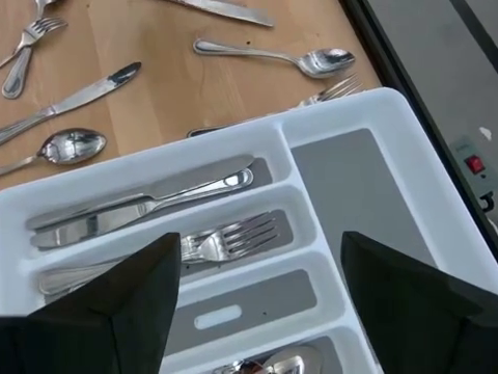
From the lens, the knife seen at (143, 203) is about 31.9 centimeters away.
Measured against the claw, the knife seen at (143, 203) lies left.
